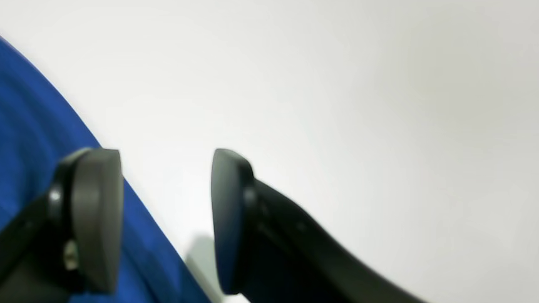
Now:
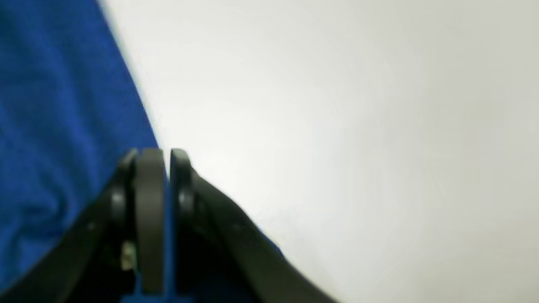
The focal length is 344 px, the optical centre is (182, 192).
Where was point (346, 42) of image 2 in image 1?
[324, 201]
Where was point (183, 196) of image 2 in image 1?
on the gripper
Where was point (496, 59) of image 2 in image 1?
[477, 203]
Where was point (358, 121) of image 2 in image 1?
hidden
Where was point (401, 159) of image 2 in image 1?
out of view
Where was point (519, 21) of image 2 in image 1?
[489, 161]
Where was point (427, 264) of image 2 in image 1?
out of view
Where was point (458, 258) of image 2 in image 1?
out of view
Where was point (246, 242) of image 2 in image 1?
on the gripper
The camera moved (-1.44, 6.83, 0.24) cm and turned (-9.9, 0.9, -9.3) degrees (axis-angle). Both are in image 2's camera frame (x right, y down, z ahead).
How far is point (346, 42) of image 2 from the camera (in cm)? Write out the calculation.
In image 1: (324, 201)
Lens distortion: small
Without the rotation = (324, 201) rotated by (9.9, -0.9, 9.3) degrees = (320, 164)
Parallax in y = 164 − 42 = 122 px
Pixels from centre = 164 − 192 = -28 px
Depth = (focal length × move down − pixels from centre × move ahead) ÷ parallax = (344 × 6.83 − (-28) × 0.24) ÷ 122 = (2349.52 − (-6.72)) ÷ 122 = 2356.24 ÷ 122 = 19.3 cm
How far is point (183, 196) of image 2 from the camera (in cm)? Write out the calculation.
In image 1: it moves with the camera, so can't triangulate
Depth by eye ≈ 9.7 cm
